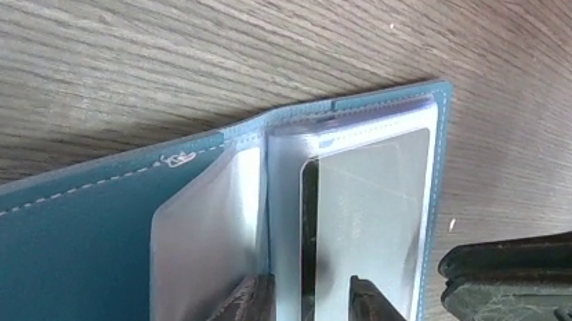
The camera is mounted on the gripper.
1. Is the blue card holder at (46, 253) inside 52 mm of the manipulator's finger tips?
No.
